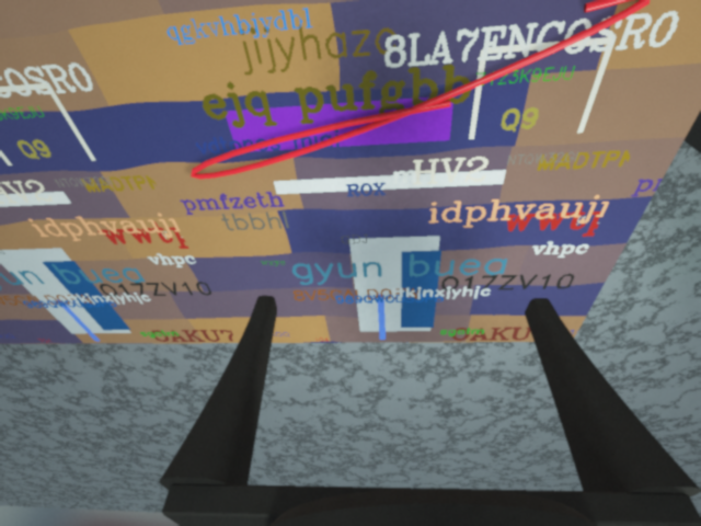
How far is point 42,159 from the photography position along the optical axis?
25.5cm

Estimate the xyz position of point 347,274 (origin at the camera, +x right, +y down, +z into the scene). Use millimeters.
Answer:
(-2, 10, 316)

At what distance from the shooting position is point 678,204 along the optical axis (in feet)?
3.50

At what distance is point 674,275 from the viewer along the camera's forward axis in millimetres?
1255

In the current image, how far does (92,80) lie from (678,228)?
1.46 meters

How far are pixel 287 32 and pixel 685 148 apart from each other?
3.871ft

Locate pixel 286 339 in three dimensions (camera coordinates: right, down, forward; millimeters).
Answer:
(-67, 79, 387)

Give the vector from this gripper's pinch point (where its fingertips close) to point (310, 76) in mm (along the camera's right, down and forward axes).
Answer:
(-40, -119, 78)

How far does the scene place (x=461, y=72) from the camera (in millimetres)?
203

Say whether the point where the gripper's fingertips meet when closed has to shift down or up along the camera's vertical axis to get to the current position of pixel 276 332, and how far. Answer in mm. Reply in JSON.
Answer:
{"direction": "down", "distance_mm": 56}

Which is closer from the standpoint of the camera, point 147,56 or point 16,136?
point 147,56

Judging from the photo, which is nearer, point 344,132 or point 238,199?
point 344,132

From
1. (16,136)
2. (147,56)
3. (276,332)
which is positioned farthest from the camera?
(276,332)

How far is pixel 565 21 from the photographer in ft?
0.60

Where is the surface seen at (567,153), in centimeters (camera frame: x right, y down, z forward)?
(13.5, -6.8, 23.1)

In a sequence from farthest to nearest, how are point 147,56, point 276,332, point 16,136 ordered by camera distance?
point 276,332 > point 16,136 > point 147,56

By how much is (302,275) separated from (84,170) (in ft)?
0.57

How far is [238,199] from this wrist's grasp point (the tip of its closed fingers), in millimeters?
180

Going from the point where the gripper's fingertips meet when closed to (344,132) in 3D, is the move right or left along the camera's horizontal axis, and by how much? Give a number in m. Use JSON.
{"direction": "left", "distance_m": 0.021}

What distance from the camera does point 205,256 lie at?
0.31 meters

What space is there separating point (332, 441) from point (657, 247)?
2.04m

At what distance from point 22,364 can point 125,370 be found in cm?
54.2

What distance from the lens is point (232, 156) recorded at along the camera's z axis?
241 mm

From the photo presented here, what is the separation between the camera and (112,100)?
224 mm

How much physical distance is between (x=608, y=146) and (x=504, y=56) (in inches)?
3.54

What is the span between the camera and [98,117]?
23.2 centimetres

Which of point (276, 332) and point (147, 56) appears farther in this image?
point (276, 332)
